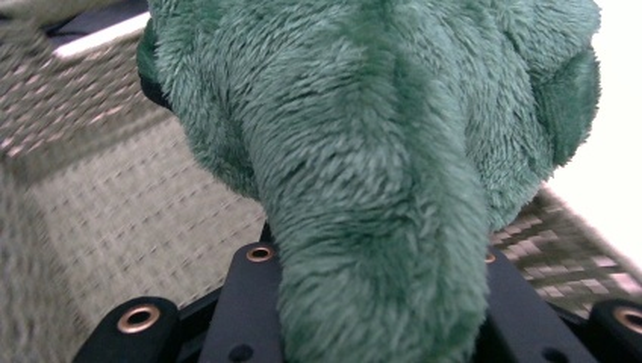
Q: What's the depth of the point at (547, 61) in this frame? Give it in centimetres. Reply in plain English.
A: In camera coordinates, the point at (547, 61) has a depth of 8.0 cm.
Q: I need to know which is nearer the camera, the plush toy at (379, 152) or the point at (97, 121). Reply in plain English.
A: Between the plush toy at (379, 152) and the point at (97, 121), the lens is nearest to the plush toy at (379, 152).
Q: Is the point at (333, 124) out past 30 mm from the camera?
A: Yes.
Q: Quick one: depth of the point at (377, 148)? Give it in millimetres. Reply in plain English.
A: Along the camera's viewing axis, the point at (377, 148) is 62 mm out.
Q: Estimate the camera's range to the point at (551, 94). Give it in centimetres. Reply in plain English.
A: The distance between the lens and the point at (551, 94) is 8.2 cm.
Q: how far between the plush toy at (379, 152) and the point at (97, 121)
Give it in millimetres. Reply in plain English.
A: From the plush toy at (379, 152) to the point at (97, 121) it is 329 mm.
